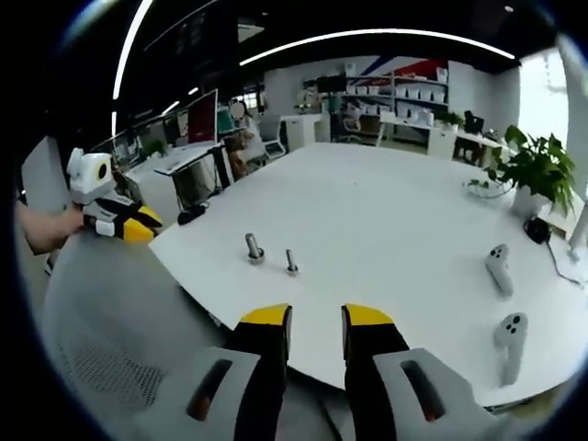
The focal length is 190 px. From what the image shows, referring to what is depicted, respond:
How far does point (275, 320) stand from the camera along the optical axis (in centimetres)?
8.5

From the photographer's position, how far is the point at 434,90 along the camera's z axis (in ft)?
11.184

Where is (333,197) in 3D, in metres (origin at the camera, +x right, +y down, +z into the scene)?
(0.081, -0.071, 0.598)

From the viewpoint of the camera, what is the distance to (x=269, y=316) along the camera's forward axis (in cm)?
8.8

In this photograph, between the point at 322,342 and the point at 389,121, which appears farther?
the point at 389,121

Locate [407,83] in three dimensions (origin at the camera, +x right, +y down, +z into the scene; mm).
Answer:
(2679, -3712, 3740)

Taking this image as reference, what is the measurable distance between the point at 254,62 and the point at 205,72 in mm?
1582

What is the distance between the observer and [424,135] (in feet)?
13.217

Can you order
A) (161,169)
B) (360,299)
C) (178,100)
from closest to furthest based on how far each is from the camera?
(360,299), (161,169), (178,100)

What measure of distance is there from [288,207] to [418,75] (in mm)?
5718

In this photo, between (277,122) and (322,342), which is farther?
(277,122)

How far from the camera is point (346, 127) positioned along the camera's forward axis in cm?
425.4

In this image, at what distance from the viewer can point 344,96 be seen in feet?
15.938

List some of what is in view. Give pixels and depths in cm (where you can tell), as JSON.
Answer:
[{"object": "thick stud", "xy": [254, 249], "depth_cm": 38.0}, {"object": "potted plant", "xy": [535, 170]}, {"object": "thin stud", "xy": [290, 263], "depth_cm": 35.1}]

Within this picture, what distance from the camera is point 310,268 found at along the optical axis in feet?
1.227

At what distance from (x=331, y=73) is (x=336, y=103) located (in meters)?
1.831

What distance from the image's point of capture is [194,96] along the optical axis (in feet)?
12.441

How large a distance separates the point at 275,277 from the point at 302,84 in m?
6.108
